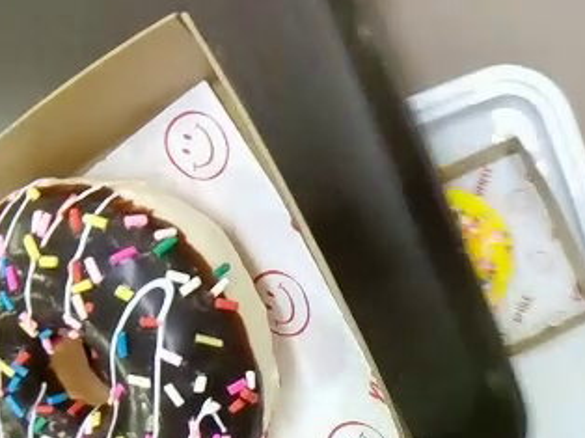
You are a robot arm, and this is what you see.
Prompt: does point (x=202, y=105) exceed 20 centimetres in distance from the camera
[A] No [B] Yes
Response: A

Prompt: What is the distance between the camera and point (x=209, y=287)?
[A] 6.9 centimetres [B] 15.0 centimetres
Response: B

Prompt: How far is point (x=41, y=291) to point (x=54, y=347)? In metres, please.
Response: 0.016 metres

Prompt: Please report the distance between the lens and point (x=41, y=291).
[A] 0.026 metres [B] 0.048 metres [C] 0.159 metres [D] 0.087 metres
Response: C

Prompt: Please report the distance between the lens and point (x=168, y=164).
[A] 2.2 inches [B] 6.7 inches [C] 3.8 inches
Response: B

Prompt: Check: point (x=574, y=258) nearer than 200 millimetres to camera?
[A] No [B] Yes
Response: A

